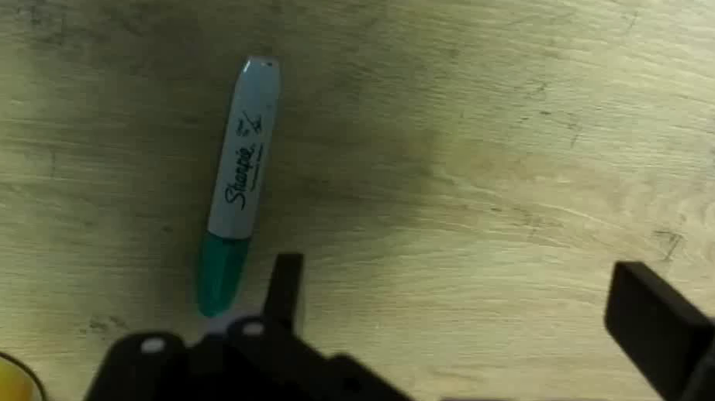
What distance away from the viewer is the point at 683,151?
1.168 feet

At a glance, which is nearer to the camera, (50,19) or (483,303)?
(50,19)

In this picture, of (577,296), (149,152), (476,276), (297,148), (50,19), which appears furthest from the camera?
(577,296)

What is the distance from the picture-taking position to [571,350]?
1.394 feet

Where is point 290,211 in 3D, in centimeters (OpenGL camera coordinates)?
(-3.5, -0.6, -29.3)

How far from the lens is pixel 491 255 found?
1.156 feet

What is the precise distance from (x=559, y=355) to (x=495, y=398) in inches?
2.26

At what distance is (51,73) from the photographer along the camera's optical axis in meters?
0.228

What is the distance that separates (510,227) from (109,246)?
0.737 ft

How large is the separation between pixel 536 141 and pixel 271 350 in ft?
0.815

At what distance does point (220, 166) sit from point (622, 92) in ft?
0.723

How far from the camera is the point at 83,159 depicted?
0.813 feet

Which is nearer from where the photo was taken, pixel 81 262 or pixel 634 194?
pixel 81 262

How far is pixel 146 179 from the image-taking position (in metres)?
0.261

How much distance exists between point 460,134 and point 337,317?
129 millimetres

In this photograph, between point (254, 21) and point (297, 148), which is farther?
point (297, 148)

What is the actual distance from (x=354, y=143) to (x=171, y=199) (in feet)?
0.304

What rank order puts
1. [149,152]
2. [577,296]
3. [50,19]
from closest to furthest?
[50,19] < [149,152] < [577,296]

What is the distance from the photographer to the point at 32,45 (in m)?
0.221

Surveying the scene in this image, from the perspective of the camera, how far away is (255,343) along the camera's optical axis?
10.9 centimetres

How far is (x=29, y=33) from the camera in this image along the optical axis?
21.9 cm

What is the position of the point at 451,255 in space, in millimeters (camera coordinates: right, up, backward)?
(56, -34, -343)

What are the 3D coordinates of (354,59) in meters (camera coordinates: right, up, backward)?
(-0.001, 0.065, -0.264)
